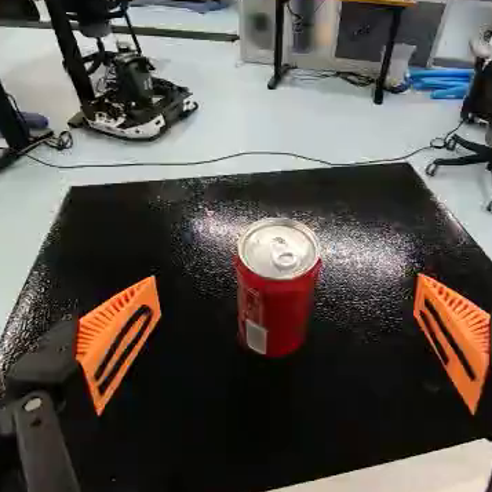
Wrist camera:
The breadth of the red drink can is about 53 millimetres.
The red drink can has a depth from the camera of 207 millimetres.
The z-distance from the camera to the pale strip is 202 millimetres.
